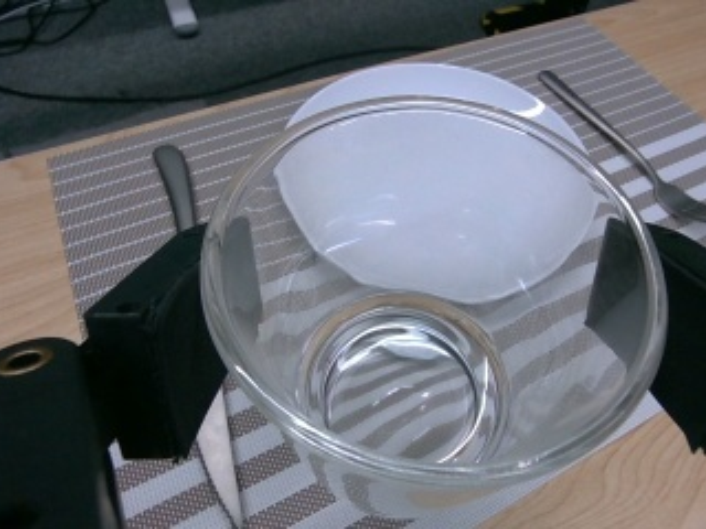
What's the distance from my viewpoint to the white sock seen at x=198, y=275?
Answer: There isn't a white sock in this view.
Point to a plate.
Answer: x=415, y=82
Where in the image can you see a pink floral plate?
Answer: I'd need a view that shows the pink floral plate, and this one doesn't.
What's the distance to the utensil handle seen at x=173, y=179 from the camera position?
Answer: ~305 millimeters.
